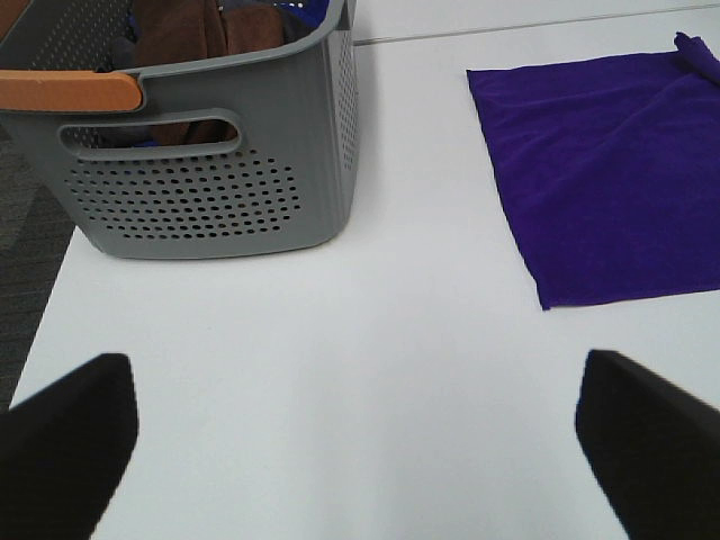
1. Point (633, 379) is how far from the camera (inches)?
4.0 in
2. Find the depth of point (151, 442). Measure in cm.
37.9 cm
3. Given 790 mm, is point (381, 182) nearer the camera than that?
yep
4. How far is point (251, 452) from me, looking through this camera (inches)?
14.5 in
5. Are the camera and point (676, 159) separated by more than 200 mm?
yep
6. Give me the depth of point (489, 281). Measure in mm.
439 mm
